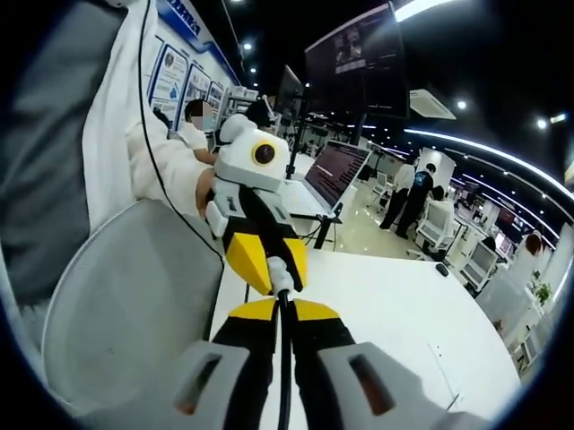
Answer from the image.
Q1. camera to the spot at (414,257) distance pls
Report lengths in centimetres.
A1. 248.6 centimetres.

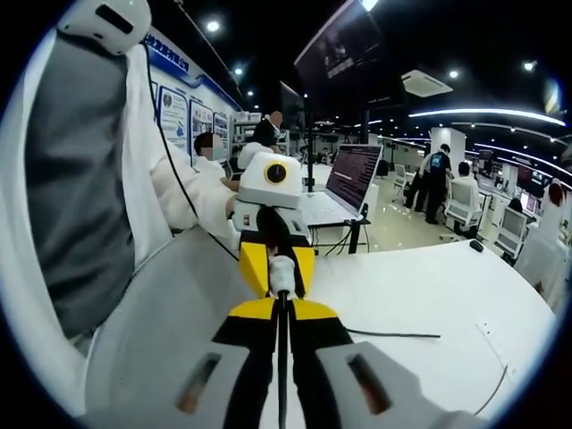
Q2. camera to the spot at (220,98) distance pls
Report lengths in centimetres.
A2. 290.7 centimetres.

